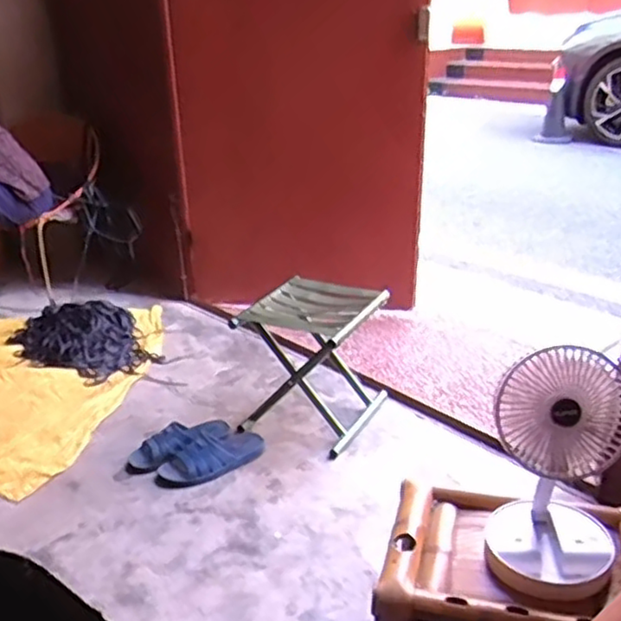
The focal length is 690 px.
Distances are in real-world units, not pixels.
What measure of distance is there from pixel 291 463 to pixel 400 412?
1.070 ft

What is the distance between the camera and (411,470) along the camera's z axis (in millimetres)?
1487

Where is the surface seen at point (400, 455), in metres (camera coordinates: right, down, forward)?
(0.207, 0.333, 1.559)

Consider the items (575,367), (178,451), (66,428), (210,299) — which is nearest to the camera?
(575,367)

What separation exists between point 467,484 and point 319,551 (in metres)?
0.388

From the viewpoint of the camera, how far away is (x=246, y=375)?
1929mm

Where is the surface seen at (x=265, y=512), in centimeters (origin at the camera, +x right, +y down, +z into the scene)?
(-9.4, 41.6, 139.1)

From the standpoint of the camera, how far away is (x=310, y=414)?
66.70 inches

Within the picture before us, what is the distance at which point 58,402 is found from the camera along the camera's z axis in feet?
5.956

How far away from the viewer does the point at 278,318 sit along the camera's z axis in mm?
1624

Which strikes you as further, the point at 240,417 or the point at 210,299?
the point at 210,299

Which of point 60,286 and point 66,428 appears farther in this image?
point 60,286

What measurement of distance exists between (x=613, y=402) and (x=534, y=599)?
0.267 metres

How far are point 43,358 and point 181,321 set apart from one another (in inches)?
18.13

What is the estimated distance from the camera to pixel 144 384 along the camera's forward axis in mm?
1880

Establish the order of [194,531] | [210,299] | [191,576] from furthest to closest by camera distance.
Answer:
[210,299]
[194,531]
[191,576]

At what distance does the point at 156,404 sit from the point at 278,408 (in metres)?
0.315

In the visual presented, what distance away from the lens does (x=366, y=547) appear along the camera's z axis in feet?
4.170

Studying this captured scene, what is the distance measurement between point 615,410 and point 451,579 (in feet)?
1.007

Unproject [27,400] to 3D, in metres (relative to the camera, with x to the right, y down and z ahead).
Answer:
(-0.756, 0.241, 1.829)

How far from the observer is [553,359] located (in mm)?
818

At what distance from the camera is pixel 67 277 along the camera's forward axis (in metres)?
2.484
